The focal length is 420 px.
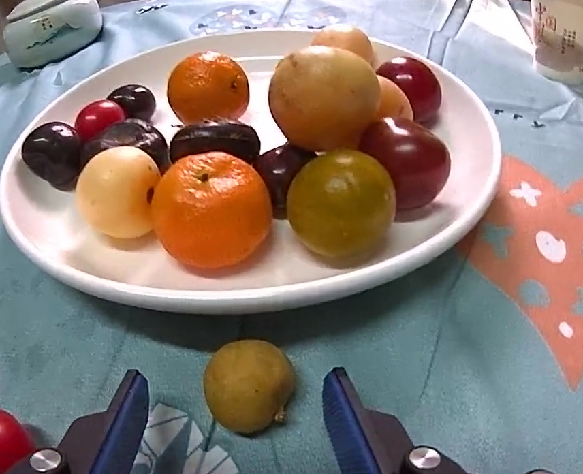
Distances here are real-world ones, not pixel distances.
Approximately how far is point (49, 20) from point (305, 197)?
1.491ft

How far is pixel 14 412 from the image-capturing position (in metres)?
0.123

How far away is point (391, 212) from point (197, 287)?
0.075m

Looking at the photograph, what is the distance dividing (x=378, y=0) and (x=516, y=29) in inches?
6.58

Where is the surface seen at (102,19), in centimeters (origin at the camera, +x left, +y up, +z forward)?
(25.7, 31.9, 49.8)

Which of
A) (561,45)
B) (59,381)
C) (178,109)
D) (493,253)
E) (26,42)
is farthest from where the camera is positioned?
(26,42)

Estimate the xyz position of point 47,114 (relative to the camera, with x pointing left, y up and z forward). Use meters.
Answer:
(0.148, 0.080, 0.220)

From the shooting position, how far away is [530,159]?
21.3 cm

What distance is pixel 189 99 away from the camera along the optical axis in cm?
21.1

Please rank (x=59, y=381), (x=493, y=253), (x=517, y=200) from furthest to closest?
(x=517, y=200), (x=493, y=253), (x=59, y=381)

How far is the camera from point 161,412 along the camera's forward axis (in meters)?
0.125

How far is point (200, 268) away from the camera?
15.7 centimetres

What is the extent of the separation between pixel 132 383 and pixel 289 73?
4.79 inches

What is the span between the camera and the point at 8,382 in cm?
13.2

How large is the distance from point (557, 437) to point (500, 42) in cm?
38.9

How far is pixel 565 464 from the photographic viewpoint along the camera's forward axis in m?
0.100

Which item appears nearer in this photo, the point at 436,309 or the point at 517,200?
the point at 436,309

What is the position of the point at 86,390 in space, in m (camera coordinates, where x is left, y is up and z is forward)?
(0.073, -0.055, 0.131)

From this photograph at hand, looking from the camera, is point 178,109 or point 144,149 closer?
point 144,149

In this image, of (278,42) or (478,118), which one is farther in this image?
(278,42)

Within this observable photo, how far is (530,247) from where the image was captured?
0.548 ft

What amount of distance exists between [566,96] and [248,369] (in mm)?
320

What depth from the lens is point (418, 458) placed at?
2.84 inches
